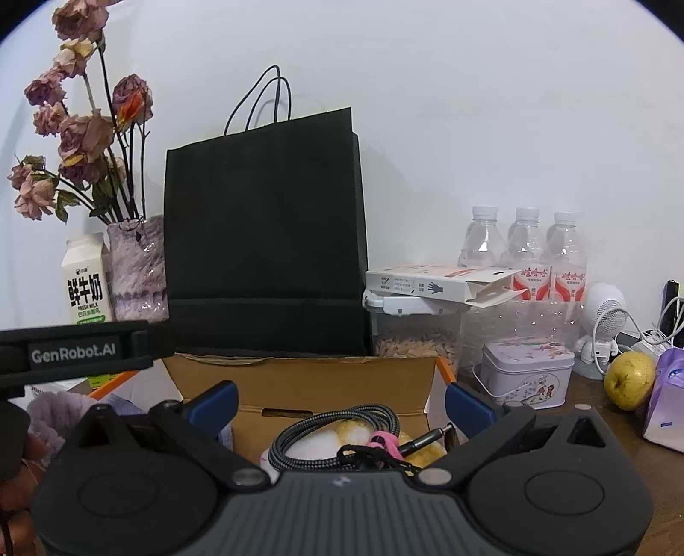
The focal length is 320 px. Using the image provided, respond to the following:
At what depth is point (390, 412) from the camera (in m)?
0.232

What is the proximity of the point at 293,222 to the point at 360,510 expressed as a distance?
11.92 inches

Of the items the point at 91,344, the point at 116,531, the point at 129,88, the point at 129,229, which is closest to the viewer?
the point at 116,531

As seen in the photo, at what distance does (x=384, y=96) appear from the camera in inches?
14.52

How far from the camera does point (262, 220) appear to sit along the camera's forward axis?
1.065 ft

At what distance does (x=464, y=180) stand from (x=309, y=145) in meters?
0.216

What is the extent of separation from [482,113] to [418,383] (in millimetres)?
368

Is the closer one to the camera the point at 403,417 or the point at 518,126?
the point at 403,417

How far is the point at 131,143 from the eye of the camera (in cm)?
29.0

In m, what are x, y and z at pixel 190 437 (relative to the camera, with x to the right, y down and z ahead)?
(-0.039, 0.032, 0.068)

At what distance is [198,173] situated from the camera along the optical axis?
32.7 centimetres

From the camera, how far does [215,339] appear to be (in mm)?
367

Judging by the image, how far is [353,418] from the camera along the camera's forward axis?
23.0cm

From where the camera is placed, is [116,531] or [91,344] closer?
[116,531]

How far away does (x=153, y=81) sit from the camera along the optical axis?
1.312 feet

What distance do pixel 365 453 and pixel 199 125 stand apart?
1.694ft

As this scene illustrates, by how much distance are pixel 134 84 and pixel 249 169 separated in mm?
192

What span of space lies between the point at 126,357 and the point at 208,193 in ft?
0.885

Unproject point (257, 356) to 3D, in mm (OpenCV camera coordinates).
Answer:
(-92, 52, 326)

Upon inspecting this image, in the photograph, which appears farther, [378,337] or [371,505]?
[378,337]

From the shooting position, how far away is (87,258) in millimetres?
343

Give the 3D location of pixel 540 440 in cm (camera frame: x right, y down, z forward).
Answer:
(5.7, 3.8, 7.4)

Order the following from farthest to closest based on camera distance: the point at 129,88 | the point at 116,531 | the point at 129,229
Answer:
the point at 129,229 > the point at 129,88 > the point at 116,531
